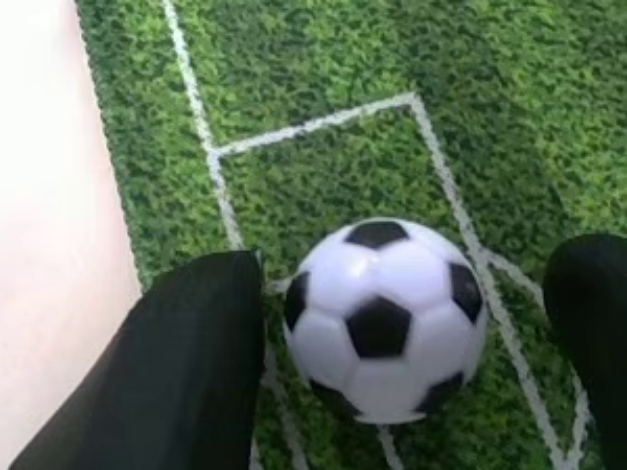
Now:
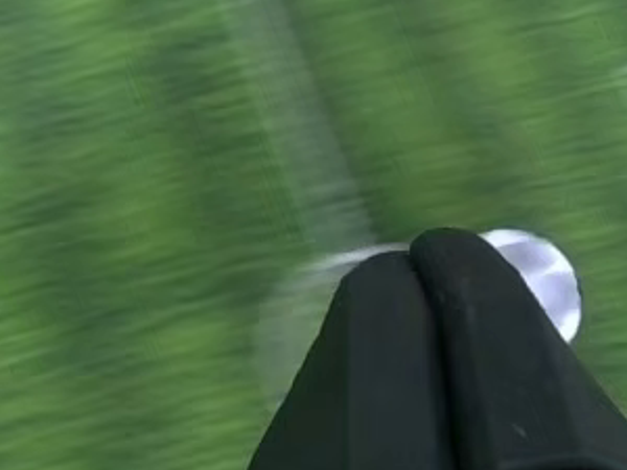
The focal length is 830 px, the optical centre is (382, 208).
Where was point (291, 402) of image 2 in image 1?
on the gripper
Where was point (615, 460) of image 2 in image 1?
on the gripper
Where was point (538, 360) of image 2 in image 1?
on the gripper
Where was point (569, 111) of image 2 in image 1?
out of view
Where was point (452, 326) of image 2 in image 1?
on the gripper
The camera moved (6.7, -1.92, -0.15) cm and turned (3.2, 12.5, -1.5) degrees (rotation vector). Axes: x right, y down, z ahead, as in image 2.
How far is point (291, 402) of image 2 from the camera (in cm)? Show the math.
Match in image 1: it moves with the camera, so can't triangulate
Depth ≈ 7.3 cm
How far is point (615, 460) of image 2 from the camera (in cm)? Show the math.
Match in image 1: it moves with the camera, so can't triangulate
Depth ≈ 6.3 cm
